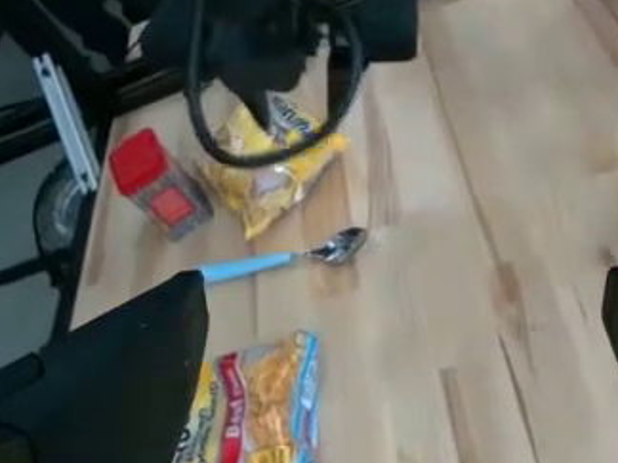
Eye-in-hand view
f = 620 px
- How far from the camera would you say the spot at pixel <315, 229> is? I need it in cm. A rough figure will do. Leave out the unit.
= 52
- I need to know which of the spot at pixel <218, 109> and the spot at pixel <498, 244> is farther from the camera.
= spot at pixel <218, 109>
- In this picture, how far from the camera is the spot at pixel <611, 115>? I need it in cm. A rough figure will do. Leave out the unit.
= 45
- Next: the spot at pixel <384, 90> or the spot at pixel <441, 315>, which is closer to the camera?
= spot at pixel <441, 315>
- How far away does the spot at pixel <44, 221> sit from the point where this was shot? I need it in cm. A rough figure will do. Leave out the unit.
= 133
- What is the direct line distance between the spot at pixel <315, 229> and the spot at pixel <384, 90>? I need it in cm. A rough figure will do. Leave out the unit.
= 16
